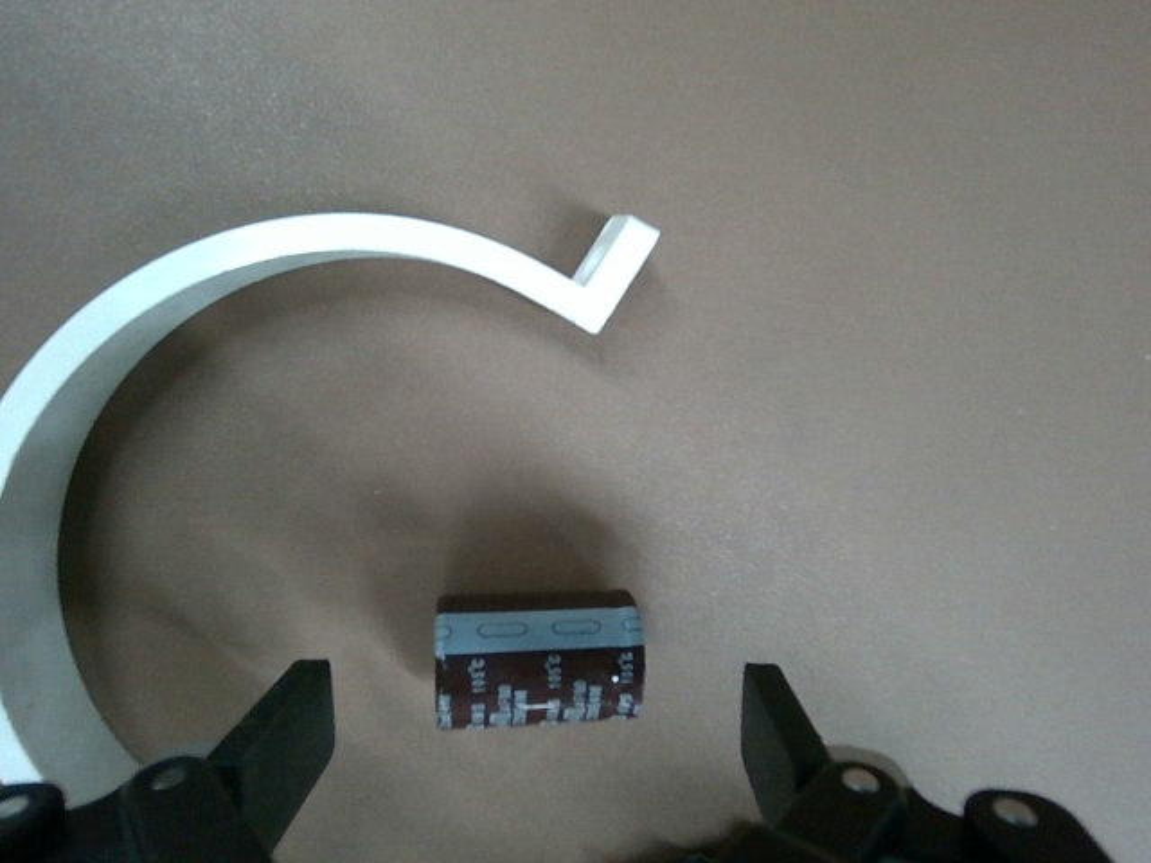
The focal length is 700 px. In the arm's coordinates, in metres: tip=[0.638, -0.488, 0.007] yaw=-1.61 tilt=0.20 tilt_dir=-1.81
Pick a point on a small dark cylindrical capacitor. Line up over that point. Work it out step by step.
Small dark cylindrical capacitor: at (536, 660)
Spot straight below the gripper: (537, 702)
Gap right in the image ≈ -0.002 m
Gap up in the image ≈ 0.020 m
Image right, in the arm's axes = (cos(yaw), sin(yaw)) = (cos(-1.61), sin(-1.61)) = (-0.039, -0.999)
Image up, in the arm's axes = (-sin(yaw), cos(yaw)) = (0.999, -0.039)
Move = gap right × image right + gap up × image up = -0.002 × (-0.039, -0.999) + 0.020 × (0.999, -0.039) = (0.020, 0.001) m
New position = tip + move = (0.638, -0.488) + (0.020, 0.001) = (0.658, -0.487) m
Length of the move = √(0.020² + 0.001²) = 0.02002 m
Lined up to begin with (within 0.02 m)? 0.02002 ≥ 0.02, so no
